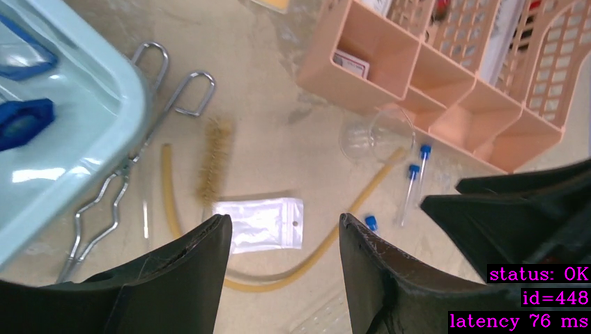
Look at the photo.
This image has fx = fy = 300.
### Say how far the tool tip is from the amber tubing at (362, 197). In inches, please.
9.6 inches.

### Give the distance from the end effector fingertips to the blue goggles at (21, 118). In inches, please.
9.7 inches.

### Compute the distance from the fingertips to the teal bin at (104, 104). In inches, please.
8.8 inches.

